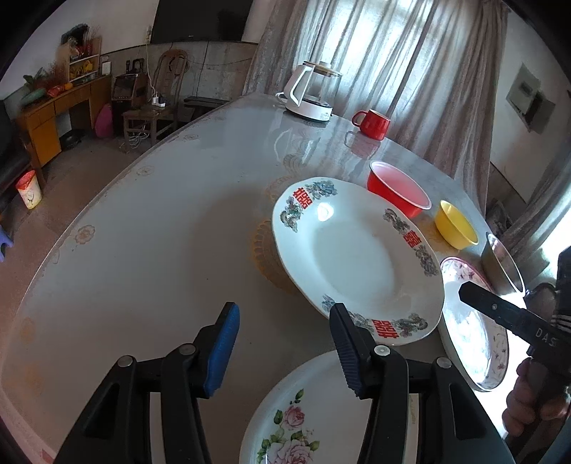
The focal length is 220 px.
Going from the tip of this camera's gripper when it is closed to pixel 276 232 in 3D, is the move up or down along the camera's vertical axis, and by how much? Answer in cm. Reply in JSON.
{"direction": "up", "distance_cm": 4.7}

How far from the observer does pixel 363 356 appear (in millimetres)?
72

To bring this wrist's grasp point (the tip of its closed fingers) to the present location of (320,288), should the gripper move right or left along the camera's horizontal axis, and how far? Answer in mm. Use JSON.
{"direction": "right", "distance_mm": 29}

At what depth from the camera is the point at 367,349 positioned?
7.5cm

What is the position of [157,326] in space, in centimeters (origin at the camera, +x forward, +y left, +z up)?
(13.2, 9.1, -5.6)

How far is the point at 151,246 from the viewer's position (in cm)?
16.9

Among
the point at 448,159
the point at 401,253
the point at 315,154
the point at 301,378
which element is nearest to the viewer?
the point at 301,378

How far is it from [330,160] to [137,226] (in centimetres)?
32.8

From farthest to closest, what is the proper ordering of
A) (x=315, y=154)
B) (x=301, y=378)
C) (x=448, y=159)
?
(x=448, y=159), (x=315, y=154), (x=301, y=378)

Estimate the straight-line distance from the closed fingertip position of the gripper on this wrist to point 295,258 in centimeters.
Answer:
4.5

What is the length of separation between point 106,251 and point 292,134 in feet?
1.306

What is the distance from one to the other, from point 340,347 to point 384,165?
1.045ft

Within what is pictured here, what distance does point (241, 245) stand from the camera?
0.652 ft

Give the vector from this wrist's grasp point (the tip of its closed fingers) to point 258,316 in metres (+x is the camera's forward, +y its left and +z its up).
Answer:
(0.030, 0.019, -0.016)

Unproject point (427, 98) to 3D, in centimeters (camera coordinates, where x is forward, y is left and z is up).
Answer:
(112.0, -111.2, 116.6)

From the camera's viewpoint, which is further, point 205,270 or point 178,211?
point 178,211

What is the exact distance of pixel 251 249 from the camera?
19.9 centimetres

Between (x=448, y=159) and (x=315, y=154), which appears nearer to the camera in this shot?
(x=315, y=154)

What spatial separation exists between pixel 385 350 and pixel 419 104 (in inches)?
75.70

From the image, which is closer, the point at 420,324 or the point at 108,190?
the point at 420,324

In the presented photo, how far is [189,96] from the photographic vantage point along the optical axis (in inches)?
61.23

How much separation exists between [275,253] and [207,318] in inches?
3.41

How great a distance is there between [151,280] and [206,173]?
15.7 cm

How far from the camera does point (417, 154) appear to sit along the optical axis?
56.71 inches

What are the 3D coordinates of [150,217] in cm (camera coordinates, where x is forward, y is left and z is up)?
(18.8, 13.3, 3.1)

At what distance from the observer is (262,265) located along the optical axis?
191 mm

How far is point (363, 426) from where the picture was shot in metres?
0.112
